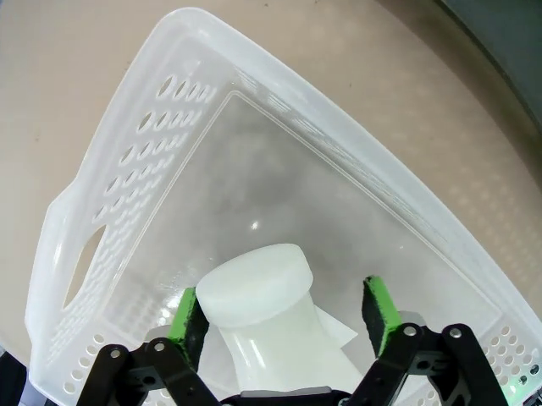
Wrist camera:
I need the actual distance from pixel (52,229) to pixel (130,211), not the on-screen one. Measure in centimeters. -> 4.9 centimeters.
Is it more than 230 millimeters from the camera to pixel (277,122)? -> No.
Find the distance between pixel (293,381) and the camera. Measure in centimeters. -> 12.3 centimeters.
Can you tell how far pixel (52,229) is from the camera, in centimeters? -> 8.0 centimeters.
